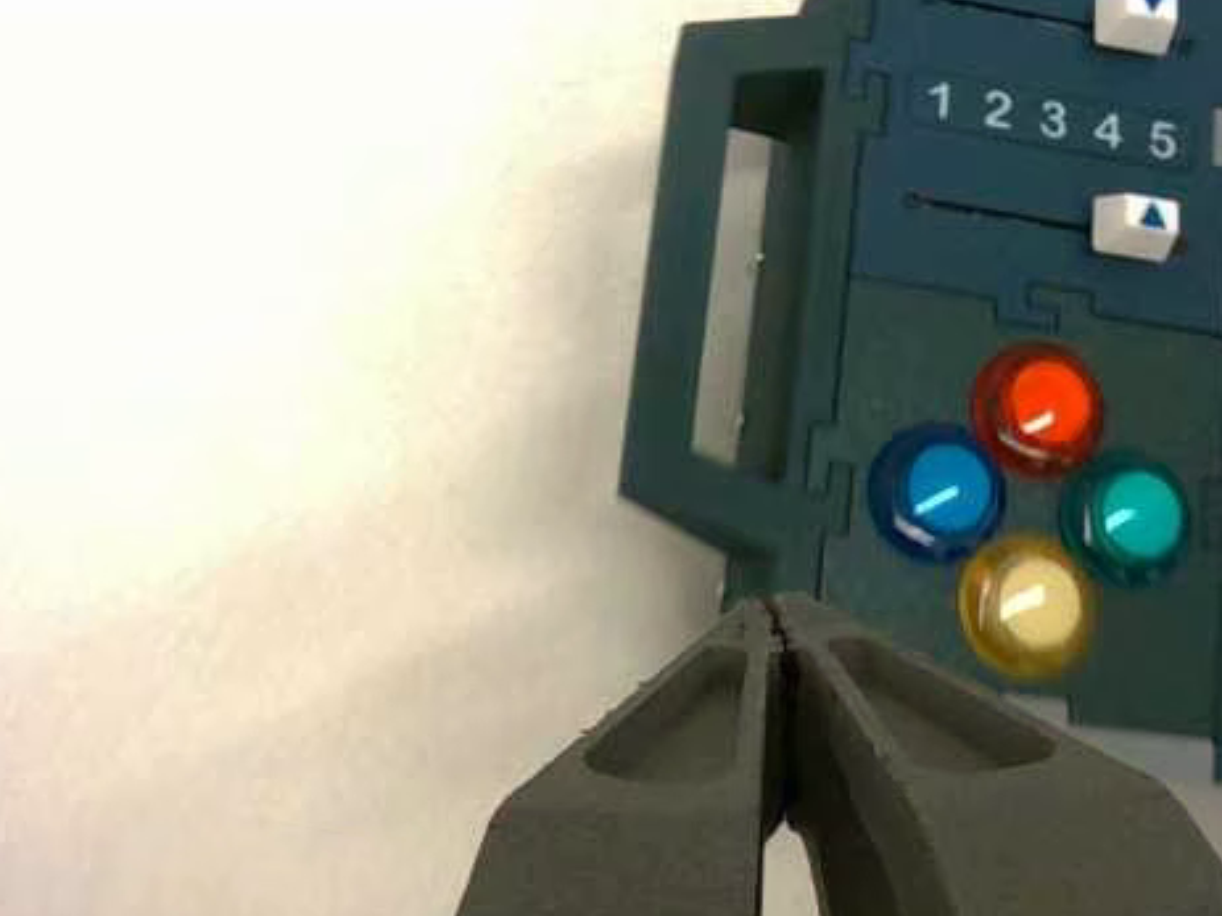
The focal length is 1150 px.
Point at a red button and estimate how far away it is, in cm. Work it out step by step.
Pixel: (1041, 407)
Edge pixels: (972, 409), (1101, 409)
Size in pixels = 1101 - 972 = 129 px
True size ≈ 3.0 cm
Distance from the camera = focal length · true size / size in pixels = 1150 · 3.0 / 129 = 26.7 cm
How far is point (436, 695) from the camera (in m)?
0.328
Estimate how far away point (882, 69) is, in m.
0.283
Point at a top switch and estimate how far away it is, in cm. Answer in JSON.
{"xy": [1133, 11], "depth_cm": 28.1}
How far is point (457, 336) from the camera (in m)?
0.345
